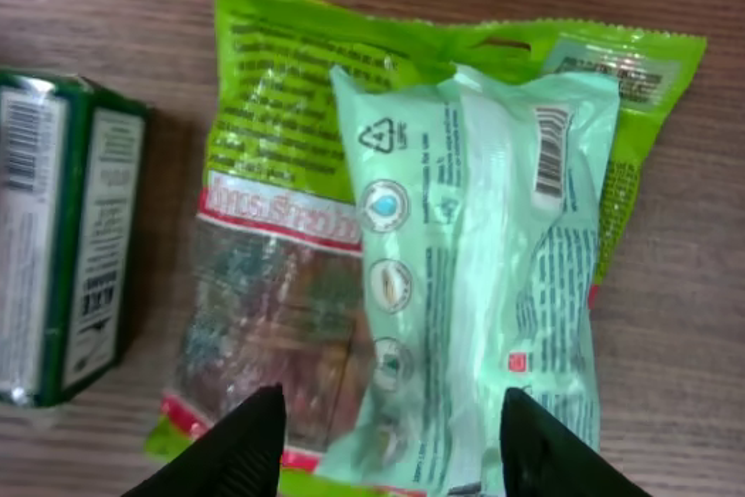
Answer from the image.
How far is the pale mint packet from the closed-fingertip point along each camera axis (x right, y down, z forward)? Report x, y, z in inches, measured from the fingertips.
[0.7, -1.1, 0.6]
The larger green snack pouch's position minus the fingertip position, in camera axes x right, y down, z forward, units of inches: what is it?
[-1.3, -2.3, 1.4]
